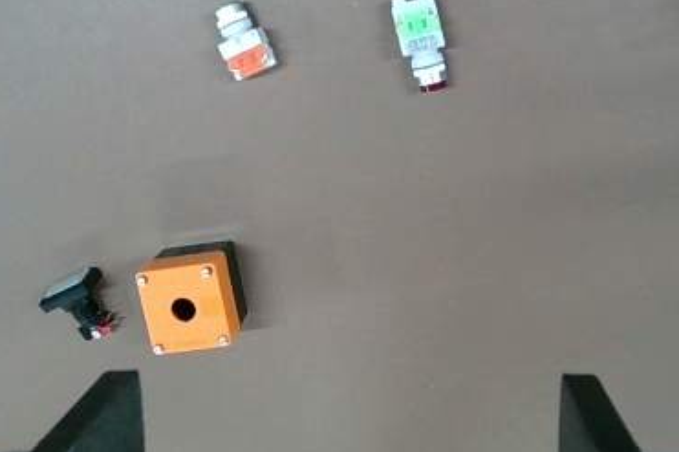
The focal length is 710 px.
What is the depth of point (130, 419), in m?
0.145
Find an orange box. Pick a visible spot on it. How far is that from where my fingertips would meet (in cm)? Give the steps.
Where the fingertips would meet: at (351, 415), depth: about 16.4 cm
Orange box: at (189, 290), depth: about 61.3 cm
Forward = object depth - fingertip depth = 61.3 - 16.4 = 44.9 cm
Right of the fingertips: about -16.8 cm
Down from the fingertips: about 6.2 cm
Distance = sqrt(forward^2 + right^2 + down^2) = sqrt(44.9^2 + (-16.8)^2 + 6.2^2) = 48.3 cm
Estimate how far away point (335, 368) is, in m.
0.689
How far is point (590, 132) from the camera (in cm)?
63.6
